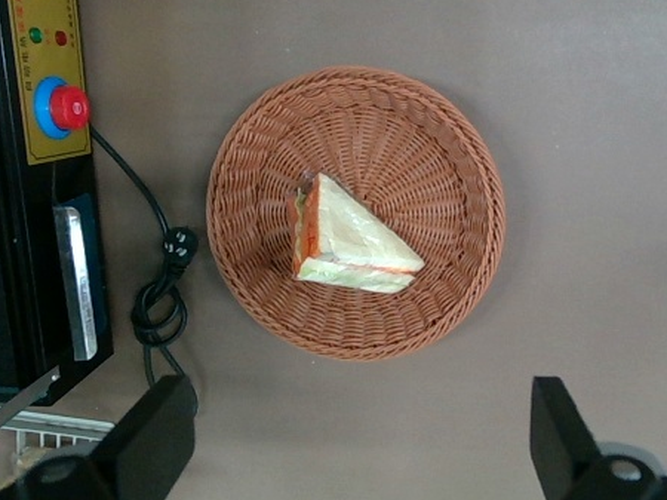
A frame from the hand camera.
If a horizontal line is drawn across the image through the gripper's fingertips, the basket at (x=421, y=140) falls above it.
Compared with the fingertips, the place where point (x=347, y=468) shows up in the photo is lower.
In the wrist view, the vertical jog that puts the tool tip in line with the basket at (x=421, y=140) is 43 mm up.
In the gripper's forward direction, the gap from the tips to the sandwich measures 357 mm.
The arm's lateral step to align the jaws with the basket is 26 mm right.
